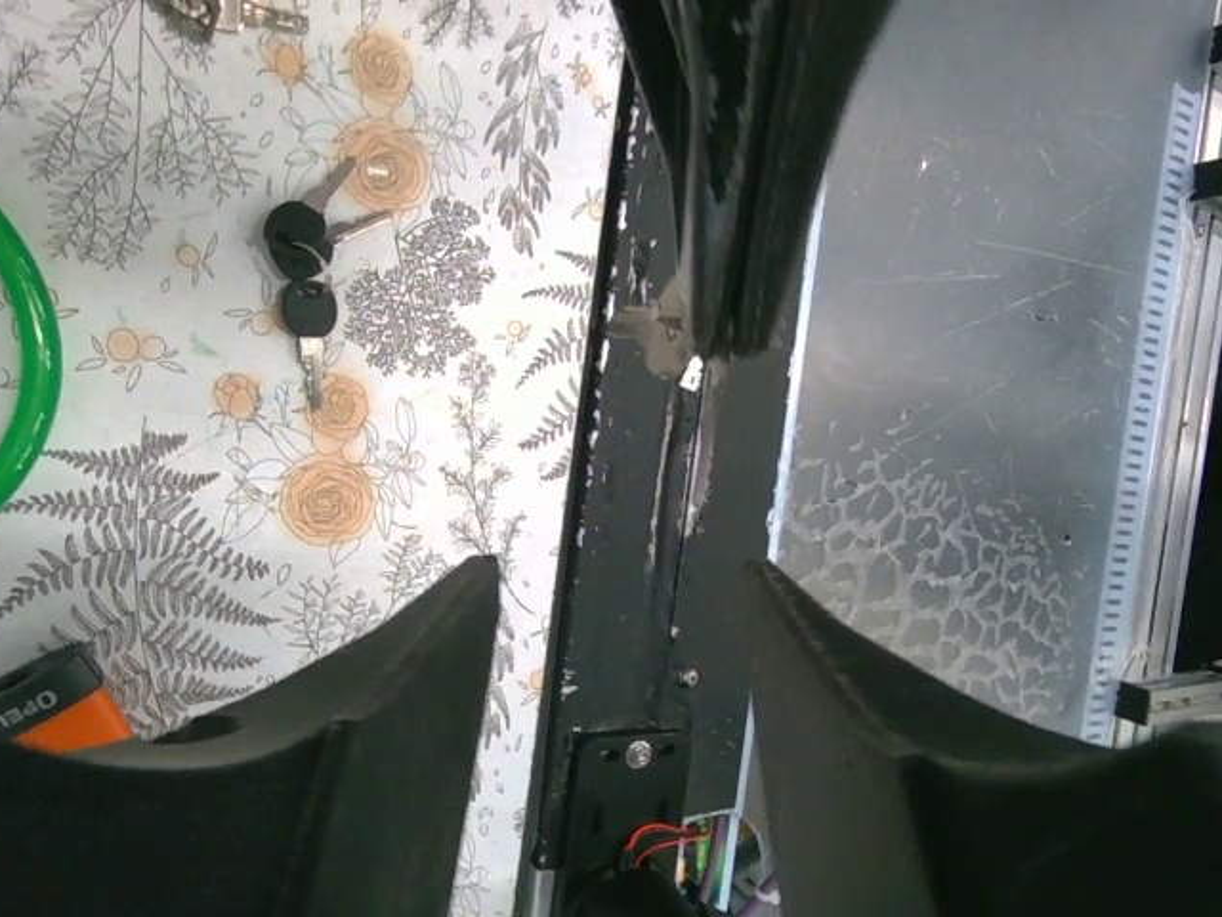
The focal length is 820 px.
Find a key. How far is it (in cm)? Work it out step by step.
Location: (304, 297)
Edges: (304, 279), (322, 404)
Size in the image = √((322 - 304)² + (404 - 279)²) = 126 px
Actual size ≈ 5.2 cm
Depth = focal length × actual size / size in the image = 820 × 5.2 / 126 = 33.8 cm
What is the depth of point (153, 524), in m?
0.33
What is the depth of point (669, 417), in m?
0.44
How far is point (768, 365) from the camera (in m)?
0.46
